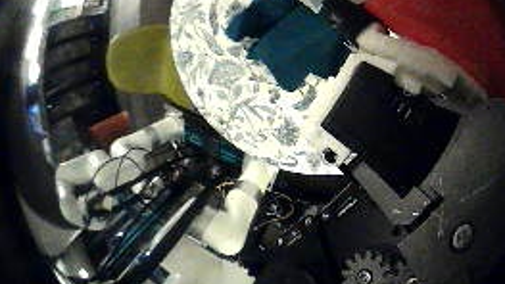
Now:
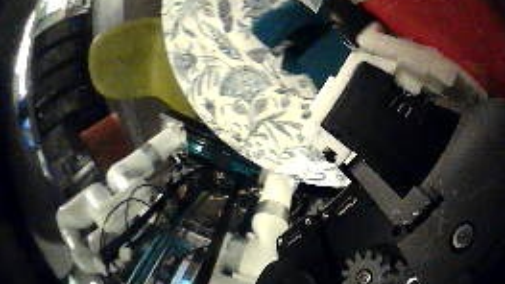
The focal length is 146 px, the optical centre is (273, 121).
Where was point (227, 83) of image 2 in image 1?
[214, 74]
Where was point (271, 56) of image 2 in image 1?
[244, 51]
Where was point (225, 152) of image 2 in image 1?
[213, 138]
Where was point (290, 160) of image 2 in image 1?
[264, 143]
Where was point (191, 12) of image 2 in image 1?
[190, 19]
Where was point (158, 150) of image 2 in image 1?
[158, 133]
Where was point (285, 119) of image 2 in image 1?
[256, 103]
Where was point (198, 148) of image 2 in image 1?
[192, 135]
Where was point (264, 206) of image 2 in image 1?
[239, 187]
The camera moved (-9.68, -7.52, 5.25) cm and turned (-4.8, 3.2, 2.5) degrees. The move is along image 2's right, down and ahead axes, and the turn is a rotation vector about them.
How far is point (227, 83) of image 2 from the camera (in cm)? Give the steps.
In image 1: (214, 74)
Lens distortion: too large to triangulate
Estimated depth: about 32.3 cm
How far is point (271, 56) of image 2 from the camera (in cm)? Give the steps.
In image 1: (244, 51)
Lens distortion: too large to triangulate
Estimated depth: about 27.6 cm
